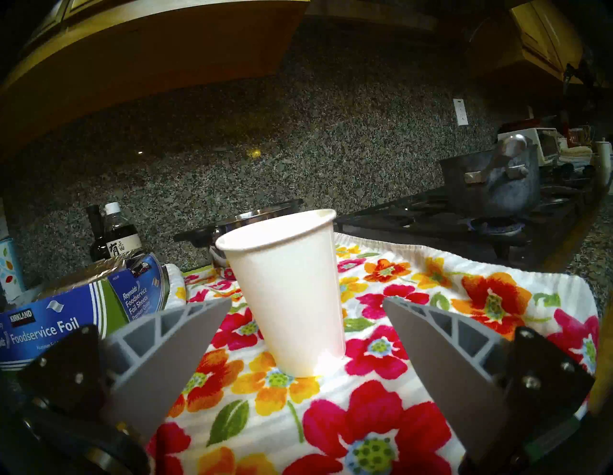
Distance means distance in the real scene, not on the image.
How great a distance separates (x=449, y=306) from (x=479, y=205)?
0.203 meters

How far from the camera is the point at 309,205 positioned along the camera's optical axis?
677mm

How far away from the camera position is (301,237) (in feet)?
0.423

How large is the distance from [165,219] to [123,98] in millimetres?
318

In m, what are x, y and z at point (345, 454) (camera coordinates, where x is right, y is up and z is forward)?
(0.020, -0.109, 0.101)

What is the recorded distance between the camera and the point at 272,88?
60.1 centimetres

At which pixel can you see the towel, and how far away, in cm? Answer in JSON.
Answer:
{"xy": [381, 414], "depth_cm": 11.8}

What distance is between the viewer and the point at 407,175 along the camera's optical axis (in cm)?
79.0

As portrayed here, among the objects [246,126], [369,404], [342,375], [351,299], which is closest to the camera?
[369,404]

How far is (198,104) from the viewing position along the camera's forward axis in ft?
1.786

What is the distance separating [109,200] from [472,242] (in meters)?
0.730

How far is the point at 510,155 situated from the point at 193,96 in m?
0.662

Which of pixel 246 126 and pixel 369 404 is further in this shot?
pixel 246 126

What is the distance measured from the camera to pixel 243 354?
0.201m

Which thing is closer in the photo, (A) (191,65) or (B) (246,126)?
(A) (191,65)

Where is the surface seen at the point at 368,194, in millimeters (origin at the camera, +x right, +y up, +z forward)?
(202, 143, 742)

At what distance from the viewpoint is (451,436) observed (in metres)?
0.092

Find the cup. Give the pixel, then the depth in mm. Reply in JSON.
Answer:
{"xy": [288, 292], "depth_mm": 135}

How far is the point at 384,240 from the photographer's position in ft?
1.328
